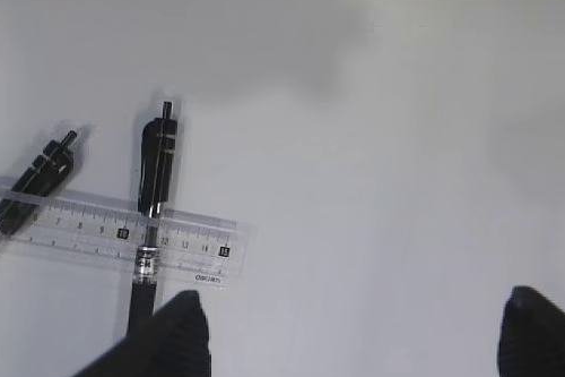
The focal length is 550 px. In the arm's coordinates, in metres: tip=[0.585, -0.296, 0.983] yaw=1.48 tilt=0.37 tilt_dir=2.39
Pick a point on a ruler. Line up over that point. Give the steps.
Ruler: pixel (120, 237)
Where the gripper would land: (265, 188)
Gap right in the picture ≈ -0.073 m
Gap up in the picture ≈ -0.021 m
Picture right, in the arm's axes = (cos(yaw), sin(yaw)) = (cos(1.48), sin(1.48)) = (0.091, 0.996)
Picture up, in the arm's axes = (-sin(yaw), cos(yaw)) = (-0.996, 0.091)
Move = gap right * picture right + gap up * picture up = -0.073 * (0.091, 0.996) + (-0.021) * (-0.996, 0.091) = (0.014, -0.075) m
Goal = tip + move = (0.585, -0.296) + (0.014, -0.075) = (0.599, -0.371) m
Distance to move = sqrt(0.014^2 + (-0.075)^2) = 0.076 m
Lined up to begin with (within 0.02 m)? 0.076 >= 0.02, so no
